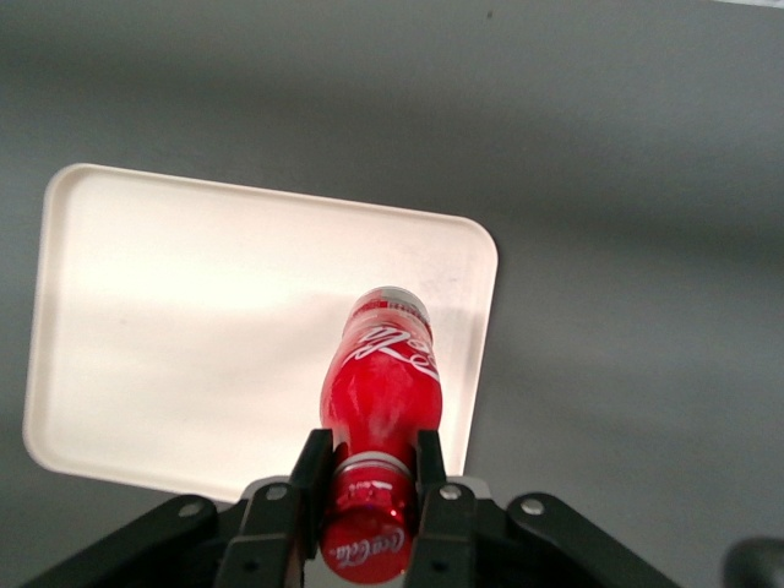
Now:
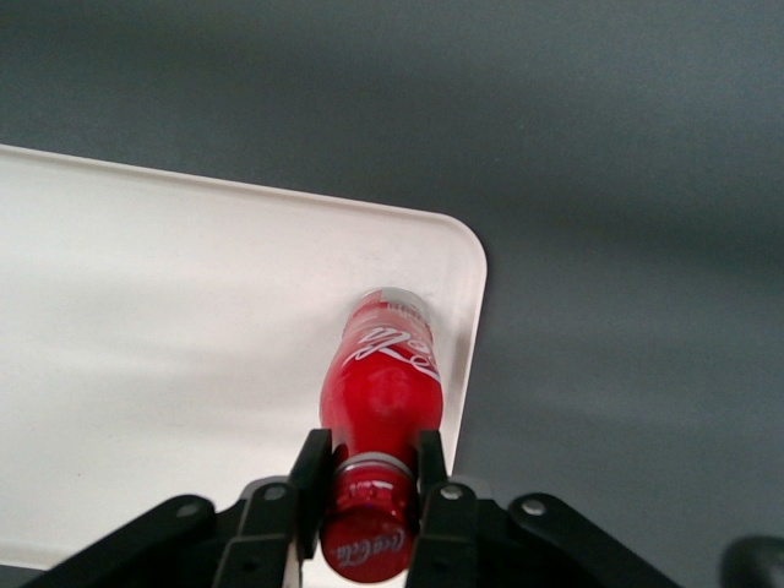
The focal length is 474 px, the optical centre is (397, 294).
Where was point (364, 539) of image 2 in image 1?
moved
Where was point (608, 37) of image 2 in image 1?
[592, 75]
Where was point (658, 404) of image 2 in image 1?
[640, 370]
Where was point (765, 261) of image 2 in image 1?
[728, 252]
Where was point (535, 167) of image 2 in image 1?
[535, 178]
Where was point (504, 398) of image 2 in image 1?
[512, 363]
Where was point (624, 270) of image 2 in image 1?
[609, 259]
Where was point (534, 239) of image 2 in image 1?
[535, 235]
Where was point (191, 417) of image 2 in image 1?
[266, 376]
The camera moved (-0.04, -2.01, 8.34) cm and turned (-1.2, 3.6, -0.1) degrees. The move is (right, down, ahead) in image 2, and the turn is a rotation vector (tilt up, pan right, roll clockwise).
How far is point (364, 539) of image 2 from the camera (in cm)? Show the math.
In image 1: it moved, so can't triangulate
Estimated depth ≈ 11.5 cm
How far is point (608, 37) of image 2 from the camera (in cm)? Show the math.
In image 1: (592, 75)
Lens distortion: small
Corrected for the turn = (592, 75) rotated by (1.2, -3.6, 0.1) degrees = (560, 68)
Shift in x = 560 - 608 = -48 px
Pixels from centre = 560 - 397 = 163 px
Depth = (focal length · move right - pixels from centre · move ahead) / shift = (474 · (-0.04) - 163 · 8.34) / (-48) = (-18.96 - 1359.42) / (-48) = -1378.38 / (-48) = 28.7 cm
